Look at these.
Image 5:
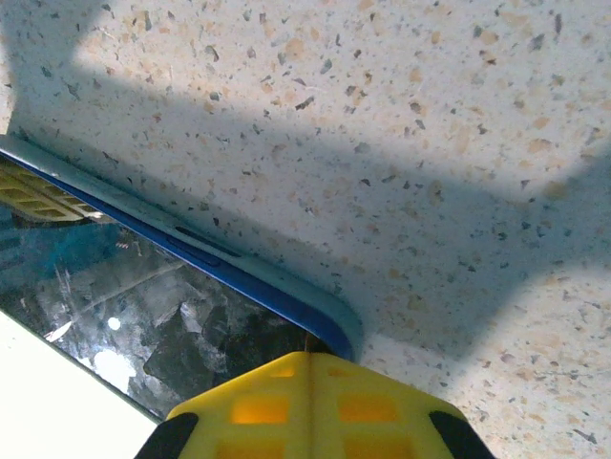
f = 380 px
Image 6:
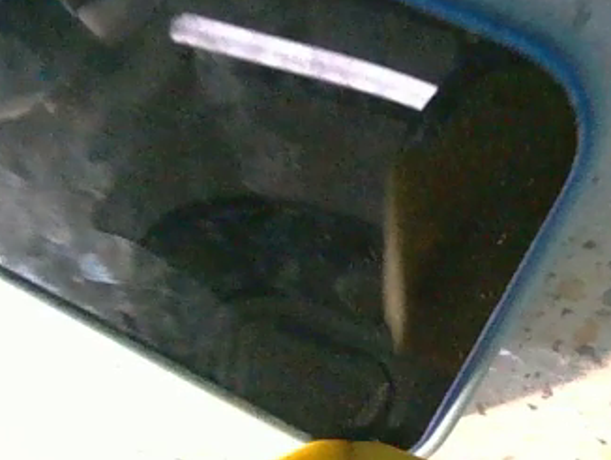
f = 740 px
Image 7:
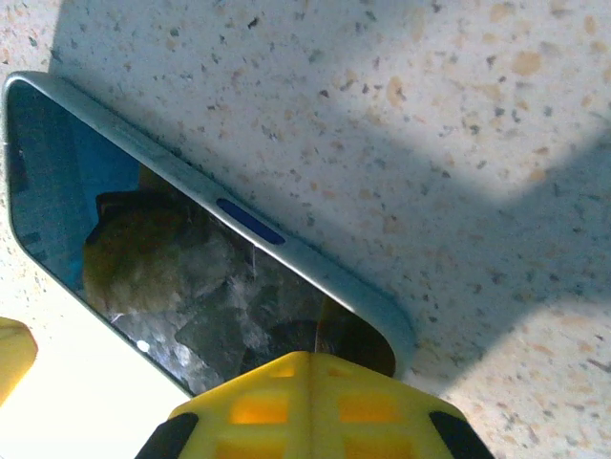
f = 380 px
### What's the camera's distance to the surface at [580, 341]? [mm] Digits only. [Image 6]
106

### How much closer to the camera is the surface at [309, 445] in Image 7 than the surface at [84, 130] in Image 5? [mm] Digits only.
65

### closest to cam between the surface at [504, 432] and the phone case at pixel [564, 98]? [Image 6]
phone case at pixel [564, 98]

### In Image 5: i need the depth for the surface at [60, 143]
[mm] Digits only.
126

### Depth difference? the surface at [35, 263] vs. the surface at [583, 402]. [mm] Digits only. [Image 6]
20

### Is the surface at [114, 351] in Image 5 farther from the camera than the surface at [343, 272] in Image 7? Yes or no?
Yes.

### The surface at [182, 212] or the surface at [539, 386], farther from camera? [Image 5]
surface at [182, 212]

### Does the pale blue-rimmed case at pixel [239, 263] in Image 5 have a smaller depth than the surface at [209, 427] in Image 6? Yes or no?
Yes.

